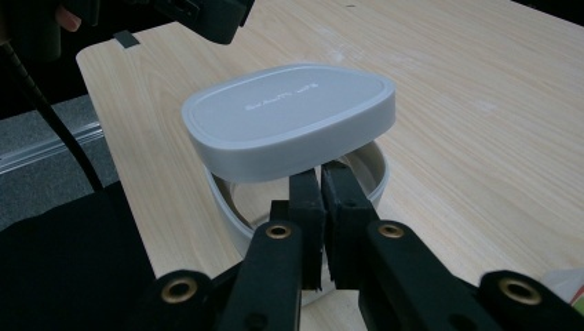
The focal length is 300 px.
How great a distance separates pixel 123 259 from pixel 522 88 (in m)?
0.443

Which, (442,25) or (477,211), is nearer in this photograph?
(477,211)

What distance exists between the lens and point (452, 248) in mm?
211

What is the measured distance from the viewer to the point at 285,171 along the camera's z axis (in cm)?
8.9

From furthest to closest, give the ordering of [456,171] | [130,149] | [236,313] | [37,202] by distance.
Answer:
[37,202] → [130,149] → [456,171] → [236,313]

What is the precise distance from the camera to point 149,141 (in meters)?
0.282

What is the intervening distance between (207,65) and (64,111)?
1.170 meters

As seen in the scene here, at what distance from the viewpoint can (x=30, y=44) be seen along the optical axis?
193mm

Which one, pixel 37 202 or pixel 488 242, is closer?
pixel 488 242

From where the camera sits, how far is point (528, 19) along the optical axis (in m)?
0.423

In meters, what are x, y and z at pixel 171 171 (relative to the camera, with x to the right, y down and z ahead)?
(-0.104, 0.006, 0.259)

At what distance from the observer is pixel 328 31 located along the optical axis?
0.409m

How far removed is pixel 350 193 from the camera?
81mm

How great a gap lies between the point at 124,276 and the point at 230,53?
0.897ft

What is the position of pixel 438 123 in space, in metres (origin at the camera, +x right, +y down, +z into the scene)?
(0.144, -0.041, 0.291)

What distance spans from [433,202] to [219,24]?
0.650 feet

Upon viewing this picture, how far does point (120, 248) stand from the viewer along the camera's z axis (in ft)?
0.903

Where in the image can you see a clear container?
(230,213)
